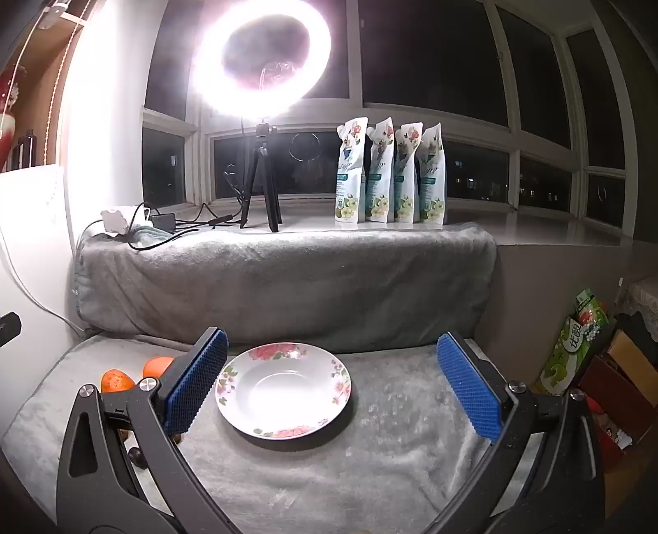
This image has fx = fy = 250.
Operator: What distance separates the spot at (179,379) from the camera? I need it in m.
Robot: 0.069 m
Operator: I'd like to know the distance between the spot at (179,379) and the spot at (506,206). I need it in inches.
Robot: 57.9 in
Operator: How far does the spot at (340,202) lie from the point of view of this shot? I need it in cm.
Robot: 52.8 cm
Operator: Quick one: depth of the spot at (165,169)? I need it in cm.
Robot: 83.9 cm
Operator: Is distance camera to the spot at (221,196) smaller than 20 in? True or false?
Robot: False
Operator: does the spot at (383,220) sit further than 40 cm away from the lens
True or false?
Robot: True
